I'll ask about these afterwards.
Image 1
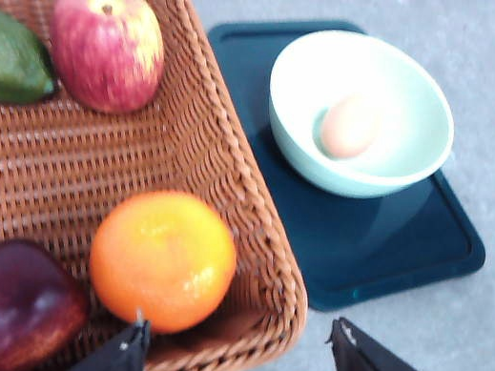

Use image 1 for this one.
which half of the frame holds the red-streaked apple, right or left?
Left

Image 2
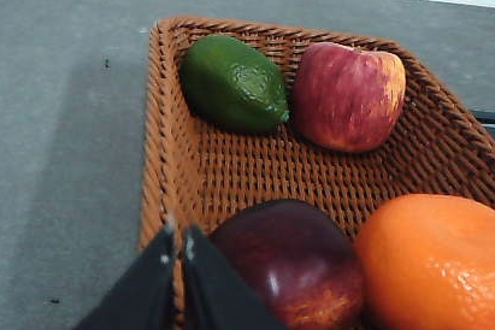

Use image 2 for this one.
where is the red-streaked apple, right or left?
Right

